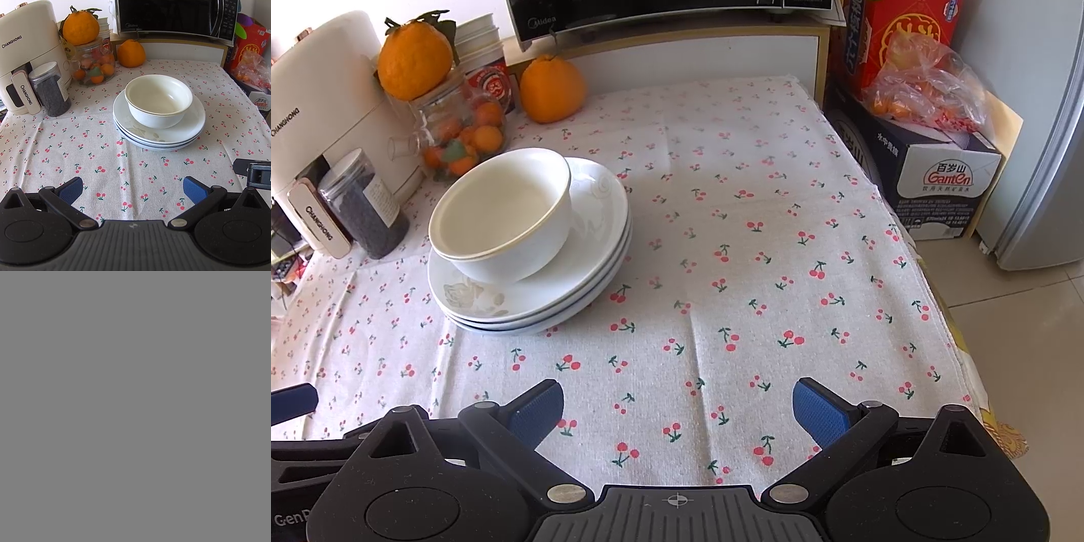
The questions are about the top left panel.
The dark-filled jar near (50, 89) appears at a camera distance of 28.3 cm.
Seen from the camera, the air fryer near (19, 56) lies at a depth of 23.8 cm.
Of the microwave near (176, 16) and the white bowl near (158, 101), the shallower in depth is the white bowl.
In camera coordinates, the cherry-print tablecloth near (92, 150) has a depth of 26.6 cm.
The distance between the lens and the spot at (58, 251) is 3.8 cm.
